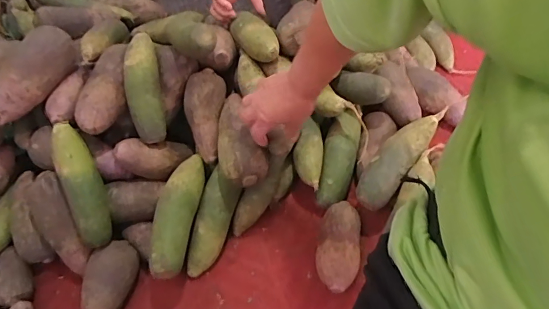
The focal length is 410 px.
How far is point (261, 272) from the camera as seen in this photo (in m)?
0.672

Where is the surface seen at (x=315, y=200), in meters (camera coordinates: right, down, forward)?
(0.071, 0.079, 0.707)

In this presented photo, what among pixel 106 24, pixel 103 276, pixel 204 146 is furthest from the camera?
pixel 106 24

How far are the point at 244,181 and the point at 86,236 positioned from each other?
0.248m

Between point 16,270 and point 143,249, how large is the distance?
20.6 centimetres

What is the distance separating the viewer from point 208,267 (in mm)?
665

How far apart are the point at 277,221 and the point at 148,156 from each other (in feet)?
0.803

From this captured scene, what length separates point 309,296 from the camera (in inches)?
25.48

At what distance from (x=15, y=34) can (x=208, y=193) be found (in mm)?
676

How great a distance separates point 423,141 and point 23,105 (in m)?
0.639

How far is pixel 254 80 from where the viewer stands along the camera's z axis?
2.206 ft

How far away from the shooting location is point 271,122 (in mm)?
557

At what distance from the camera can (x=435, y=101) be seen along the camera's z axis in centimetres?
79.3

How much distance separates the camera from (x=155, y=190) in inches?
27.00

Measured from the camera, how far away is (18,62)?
25.17 inches

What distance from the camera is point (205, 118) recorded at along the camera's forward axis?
0.684m

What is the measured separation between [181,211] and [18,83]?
315 mm

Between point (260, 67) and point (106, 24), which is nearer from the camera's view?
point (260, 67)

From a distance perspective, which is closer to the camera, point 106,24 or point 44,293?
point 44,293

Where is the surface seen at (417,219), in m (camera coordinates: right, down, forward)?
(0.122, 0.055, 0.347)

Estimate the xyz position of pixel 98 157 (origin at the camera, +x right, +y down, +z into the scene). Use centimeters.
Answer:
(-28.5, 0.4, 66.3)

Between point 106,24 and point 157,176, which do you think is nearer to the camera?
point 157,176

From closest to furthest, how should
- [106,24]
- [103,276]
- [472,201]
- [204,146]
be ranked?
1. [472,201]
2. [103,276]
3. [204,146]
4. [106,24]
